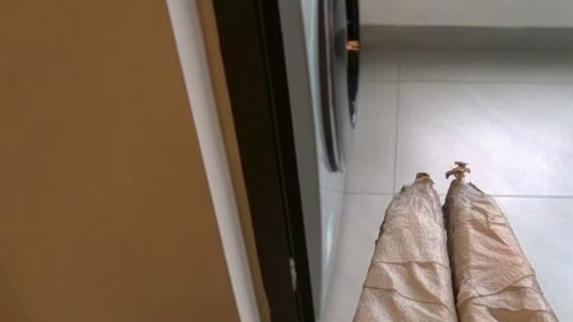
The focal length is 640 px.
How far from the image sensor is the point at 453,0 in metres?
2.05

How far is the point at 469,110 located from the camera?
1841 millimetres

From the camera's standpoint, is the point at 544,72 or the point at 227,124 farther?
the point at 544,72

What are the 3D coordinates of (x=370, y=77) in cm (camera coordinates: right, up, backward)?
(27.2, 26.2, -204.0)

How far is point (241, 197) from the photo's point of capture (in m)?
0.65

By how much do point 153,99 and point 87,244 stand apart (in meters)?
0.18

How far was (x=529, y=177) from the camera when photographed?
1.56 meters

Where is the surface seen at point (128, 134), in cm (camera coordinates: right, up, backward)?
(-12.2, 1.9, -53.7)

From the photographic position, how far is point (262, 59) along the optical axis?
1.863ft

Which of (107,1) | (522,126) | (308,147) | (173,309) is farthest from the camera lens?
(522,126)

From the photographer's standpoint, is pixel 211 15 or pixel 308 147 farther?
pixel 308 147

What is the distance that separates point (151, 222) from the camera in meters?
0.59

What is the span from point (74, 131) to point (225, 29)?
0.15 meters

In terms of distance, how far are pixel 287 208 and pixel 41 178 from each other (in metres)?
0.23

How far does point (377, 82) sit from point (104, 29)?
5.215ft

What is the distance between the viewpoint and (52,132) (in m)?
0.55

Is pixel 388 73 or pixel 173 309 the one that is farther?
pixel 388 73

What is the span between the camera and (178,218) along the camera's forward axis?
579mm

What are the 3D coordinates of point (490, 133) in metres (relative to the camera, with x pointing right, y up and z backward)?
(0.569, 0.080, -1.734)

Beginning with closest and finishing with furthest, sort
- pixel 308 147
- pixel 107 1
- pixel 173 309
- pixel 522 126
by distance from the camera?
pixel 107 1 < pixel 173 309 < pixel 308 147 < pixel 522 126

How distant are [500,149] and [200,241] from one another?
4.178ft

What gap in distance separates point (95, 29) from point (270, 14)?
0.468 ft

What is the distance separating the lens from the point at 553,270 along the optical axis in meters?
1.29
